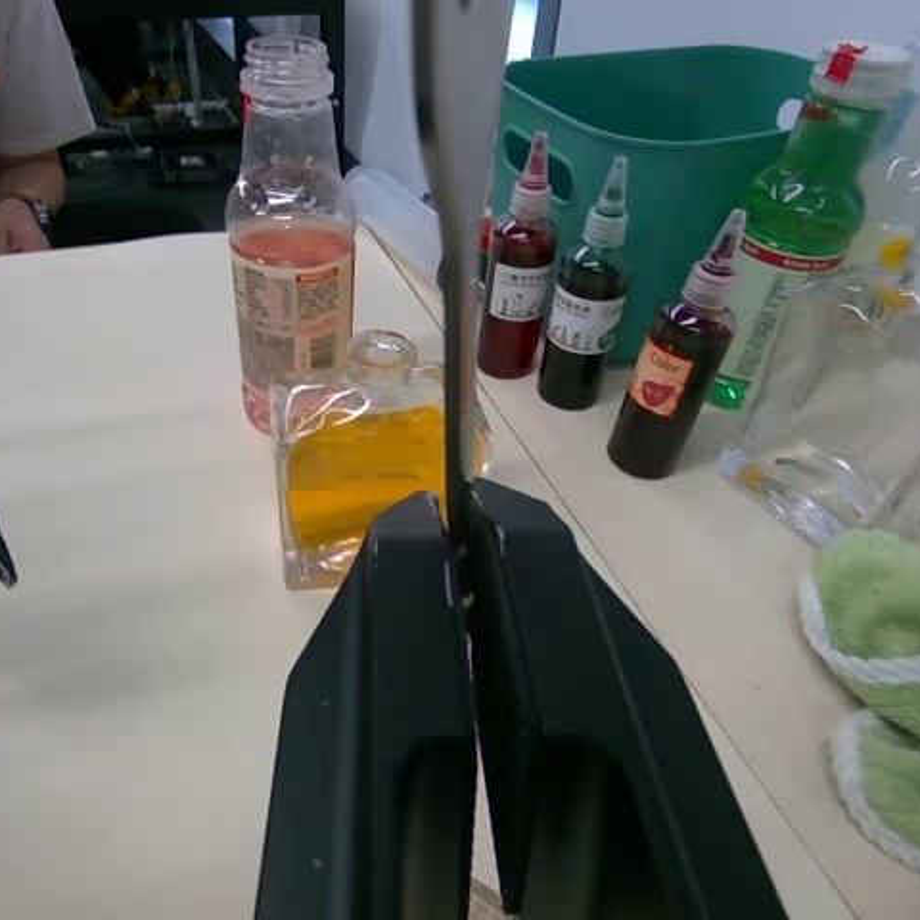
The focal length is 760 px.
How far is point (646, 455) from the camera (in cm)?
40.8
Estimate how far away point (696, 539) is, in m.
0.382
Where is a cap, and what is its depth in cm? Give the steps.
Position in the image: (857, 71)
Opposite edges: (818, 61), (906, 83)
Size in pixels = √((906 − 818)² + (83 − 61)²) = 91 px
Actual size ≈ 4.1 cm
Distance = focal length × actual size / size in pixels = 760 × 4.1 / 91 = 34.2 cm
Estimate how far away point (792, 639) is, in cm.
33.3
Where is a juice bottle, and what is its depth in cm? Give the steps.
Position in the image: (290, 219)
Opposite edges: (229, 233), (353, 233)
Size in pixels = 353 − 229 = 124 px
Actual size ≈ 6.0 cm
Distance = focal length × actual size / size in pixels = 760 × 6.0 / 124 = 36.8 cm
